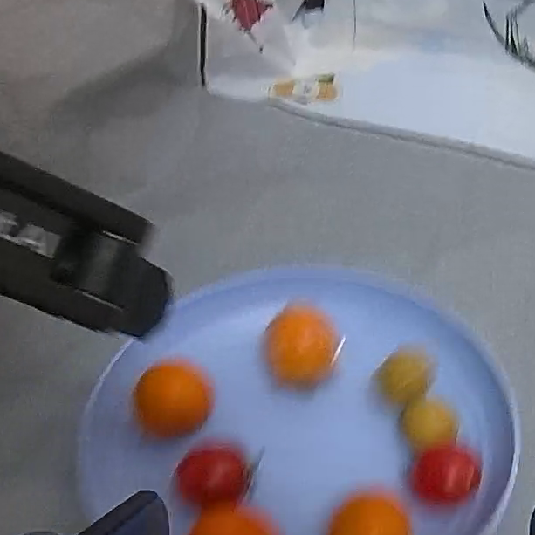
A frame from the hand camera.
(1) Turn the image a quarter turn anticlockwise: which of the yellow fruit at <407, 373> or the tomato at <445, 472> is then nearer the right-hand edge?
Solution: the tomato
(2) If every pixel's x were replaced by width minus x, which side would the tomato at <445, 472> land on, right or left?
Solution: left
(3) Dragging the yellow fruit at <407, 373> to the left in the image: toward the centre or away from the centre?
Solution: toward the centre
